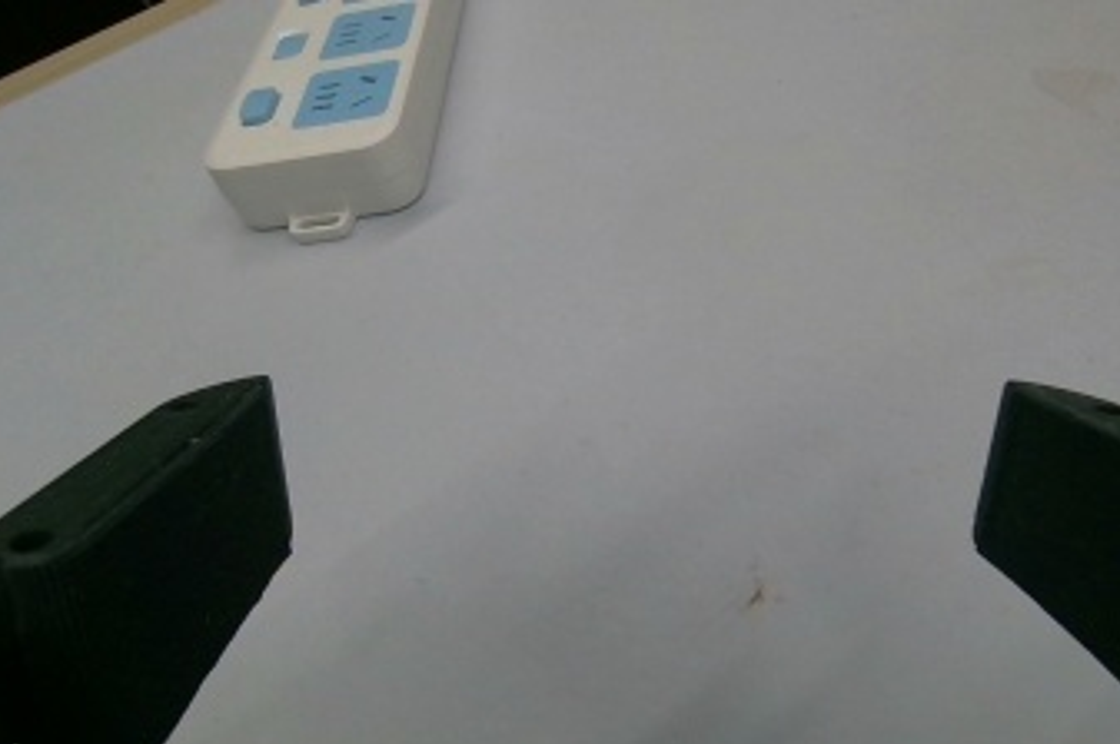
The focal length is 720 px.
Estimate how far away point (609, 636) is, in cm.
15.5
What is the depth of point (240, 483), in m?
0.081
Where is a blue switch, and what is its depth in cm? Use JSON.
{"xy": [264, 101], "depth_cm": 25.1}
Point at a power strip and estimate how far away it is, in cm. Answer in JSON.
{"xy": [327, 134], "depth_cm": 23.6}
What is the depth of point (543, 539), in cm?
17.1
